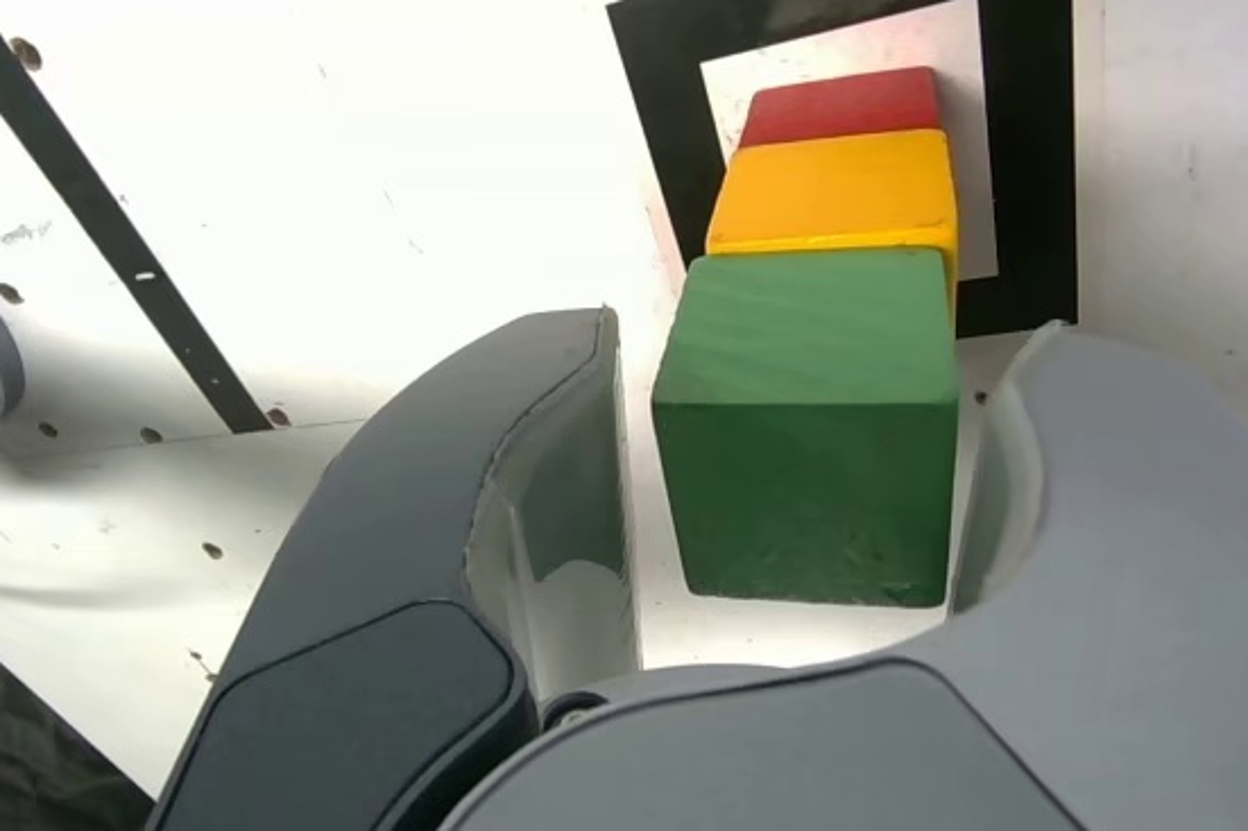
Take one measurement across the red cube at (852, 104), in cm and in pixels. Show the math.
Actual span: about 4.0 cm
Opposite edges: (748, 115), (939, 96)
Span in the image = sqrt((939 - 748)^2 + (115 - 96)^2) = 192 px
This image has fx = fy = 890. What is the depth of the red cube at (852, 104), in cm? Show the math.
Distance = focal length * actual span / span in the image = 890 * 4.0 / 192 = 18.5 cm
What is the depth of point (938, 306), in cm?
12.0
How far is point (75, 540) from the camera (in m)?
0.409
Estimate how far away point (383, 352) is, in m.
0.290
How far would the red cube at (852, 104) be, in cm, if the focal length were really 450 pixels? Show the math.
Distance = focal length * actual span / span in the image = 450 * 4.0 / 192 = 9.4 cm
